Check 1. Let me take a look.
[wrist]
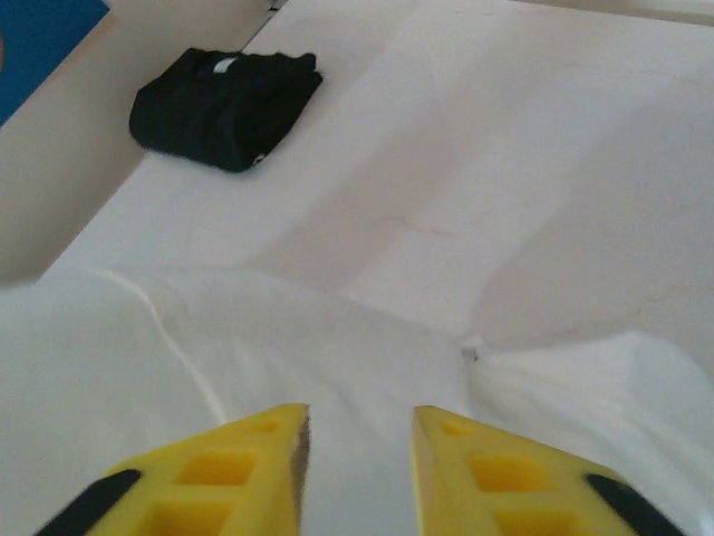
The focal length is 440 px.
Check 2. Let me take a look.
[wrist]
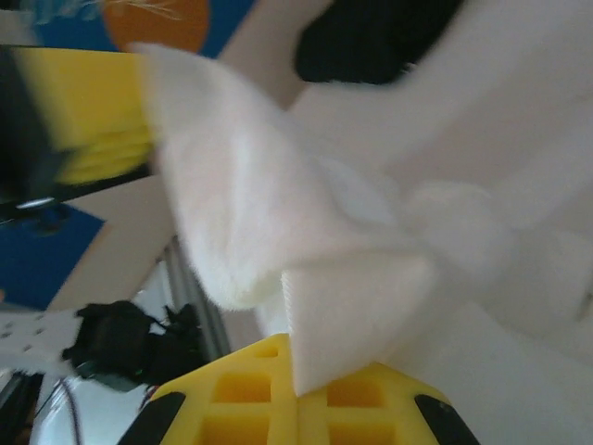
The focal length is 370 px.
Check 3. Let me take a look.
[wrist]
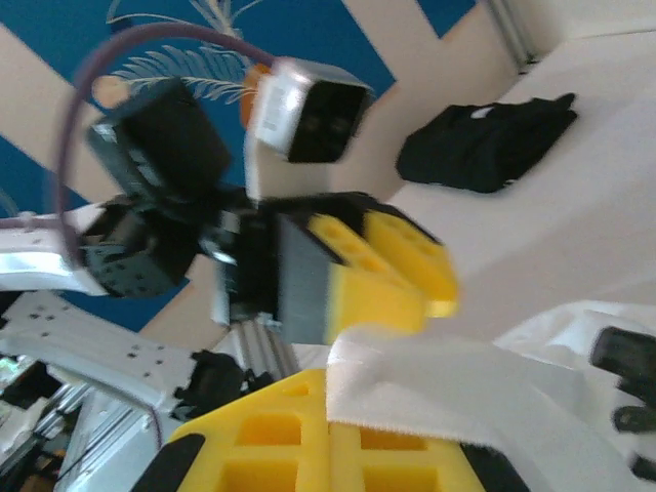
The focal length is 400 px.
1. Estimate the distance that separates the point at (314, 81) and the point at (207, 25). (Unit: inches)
21.7
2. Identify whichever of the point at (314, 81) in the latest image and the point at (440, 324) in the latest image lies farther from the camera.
point at (440, 324) in the latest image
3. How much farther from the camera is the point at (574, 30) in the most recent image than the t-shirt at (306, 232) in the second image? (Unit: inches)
23.6
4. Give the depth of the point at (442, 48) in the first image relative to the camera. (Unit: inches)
19.5
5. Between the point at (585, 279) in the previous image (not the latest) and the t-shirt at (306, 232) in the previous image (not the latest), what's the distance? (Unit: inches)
9.2
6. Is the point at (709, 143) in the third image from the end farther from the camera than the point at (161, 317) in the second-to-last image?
no
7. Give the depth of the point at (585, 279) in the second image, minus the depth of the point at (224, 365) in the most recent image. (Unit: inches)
-10.2
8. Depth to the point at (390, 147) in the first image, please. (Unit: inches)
18.1
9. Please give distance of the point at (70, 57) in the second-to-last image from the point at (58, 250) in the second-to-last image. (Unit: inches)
25.2
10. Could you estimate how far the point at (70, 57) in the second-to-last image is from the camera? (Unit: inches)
4.7
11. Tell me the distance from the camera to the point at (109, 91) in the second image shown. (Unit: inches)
4.9
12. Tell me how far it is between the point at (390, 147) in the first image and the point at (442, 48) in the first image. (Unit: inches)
5.6
